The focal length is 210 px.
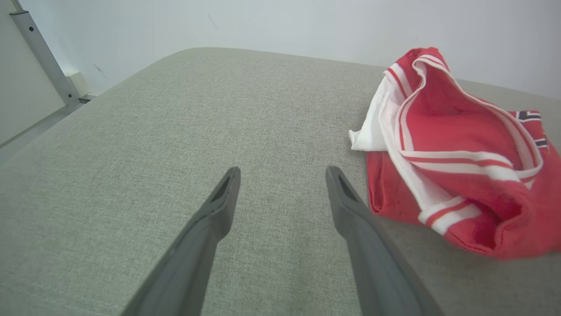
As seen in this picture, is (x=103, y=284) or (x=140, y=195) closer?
(x=103, y=284)

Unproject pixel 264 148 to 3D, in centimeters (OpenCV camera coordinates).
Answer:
(-1.7, -1.9, 21.1)

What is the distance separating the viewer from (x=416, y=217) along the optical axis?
159 mm

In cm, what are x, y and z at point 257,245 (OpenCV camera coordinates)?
(-1.7, 5.8, 15.5)

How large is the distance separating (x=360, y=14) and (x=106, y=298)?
0.697 m

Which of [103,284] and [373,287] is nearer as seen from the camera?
[373,287]

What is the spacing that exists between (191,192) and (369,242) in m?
0.151

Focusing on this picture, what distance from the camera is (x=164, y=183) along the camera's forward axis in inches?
7.17

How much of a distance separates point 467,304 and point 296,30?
647 mm

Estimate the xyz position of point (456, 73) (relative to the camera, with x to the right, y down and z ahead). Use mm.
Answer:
(495, -265, 576)

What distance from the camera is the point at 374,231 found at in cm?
7.0

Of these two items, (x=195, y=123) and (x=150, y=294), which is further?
(x=195, y=123)

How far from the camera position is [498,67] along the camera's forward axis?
54.6 cm

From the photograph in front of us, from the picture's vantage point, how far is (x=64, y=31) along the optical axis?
0.622 meters

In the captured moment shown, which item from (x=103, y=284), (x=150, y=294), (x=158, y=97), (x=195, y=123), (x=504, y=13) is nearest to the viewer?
(x=150, y=294)

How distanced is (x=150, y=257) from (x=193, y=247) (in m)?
0.112

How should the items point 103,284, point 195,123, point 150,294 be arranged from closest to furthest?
1. point 150,294
2. point 103,284
3. point 195,123

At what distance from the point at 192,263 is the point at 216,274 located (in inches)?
3.69

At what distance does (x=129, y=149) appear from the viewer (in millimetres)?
205

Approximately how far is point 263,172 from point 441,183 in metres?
0.137

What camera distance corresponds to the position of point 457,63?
0.560m

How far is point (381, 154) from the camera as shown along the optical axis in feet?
0.613

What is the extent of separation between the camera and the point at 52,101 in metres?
0.618
